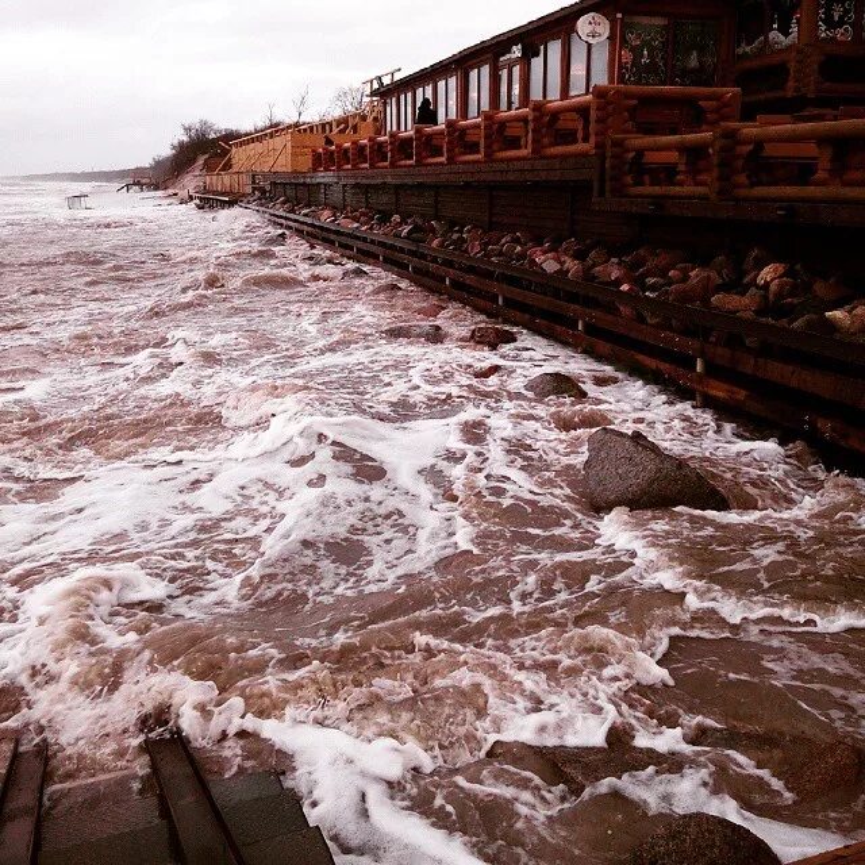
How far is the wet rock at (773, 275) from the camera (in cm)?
793.8
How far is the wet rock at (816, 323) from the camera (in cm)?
673.8
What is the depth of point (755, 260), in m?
8.469
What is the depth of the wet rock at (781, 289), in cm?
765.6
